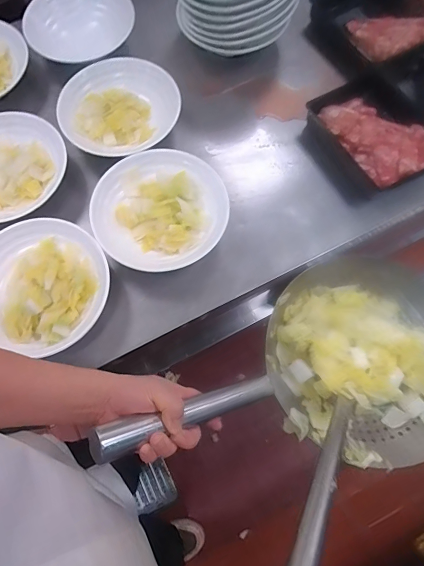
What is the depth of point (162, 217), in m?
0.575
